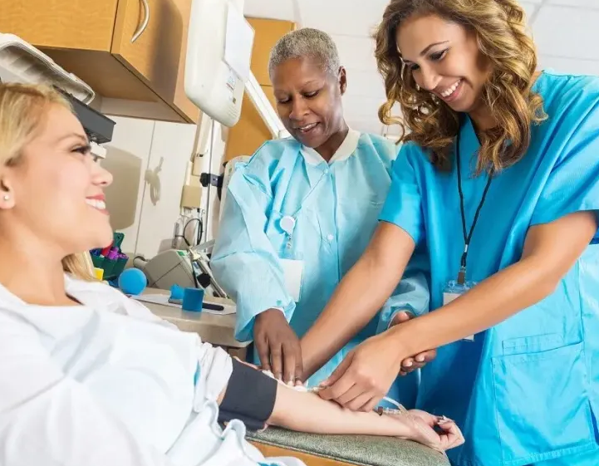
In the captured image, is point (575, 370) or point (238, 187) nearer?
point (575, 370)

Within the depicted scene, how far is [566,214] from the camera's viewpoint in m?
1.10

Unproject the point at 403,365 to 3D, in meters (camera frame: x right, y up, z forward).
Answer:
(0.19, -0.25, 1.12)

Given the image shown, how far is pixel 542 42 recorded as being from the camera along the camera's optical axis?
3838 millimetres

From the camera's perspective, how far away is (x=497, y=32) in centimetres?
115

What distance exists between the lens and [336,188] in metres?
1.61

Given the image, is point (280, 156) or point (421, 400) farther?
point (280, 156)

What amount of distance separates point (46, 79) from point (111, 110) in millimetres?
673

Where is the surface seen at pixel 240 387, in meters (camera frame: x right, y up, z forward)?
(-0.10, -0.26, 0.99)

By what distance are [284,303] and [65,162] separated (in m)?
0.71

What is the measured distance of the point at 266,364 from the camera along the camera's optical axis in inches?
50.6

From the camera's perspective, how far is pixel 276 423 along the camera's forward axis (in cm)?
104

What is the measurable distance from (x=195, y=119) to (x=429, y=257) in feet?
3.79

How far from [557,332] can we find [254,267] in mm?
661

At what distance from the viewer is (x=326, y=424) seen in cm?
104

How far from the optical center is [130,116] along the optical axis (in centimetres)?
217

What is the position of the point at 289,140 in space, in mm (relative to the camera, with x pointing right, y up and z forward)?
(-29, 260, 1696)

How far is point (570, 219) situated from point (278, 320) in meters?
0.63

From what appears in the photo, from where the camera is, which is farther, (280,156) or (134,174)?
(134,174)

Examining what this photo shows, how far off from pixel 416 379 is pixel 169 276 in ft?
3.82

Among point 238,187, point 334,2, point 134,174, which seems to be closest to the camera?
point 238,187

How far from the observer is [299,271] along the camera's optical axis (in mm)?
1530

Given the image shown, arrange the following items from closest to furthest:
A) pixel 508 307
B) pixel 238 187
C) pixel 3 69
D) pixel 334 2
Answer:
pixel 508 307, pixel 3 69, pixel 238 187, pixel 334 2
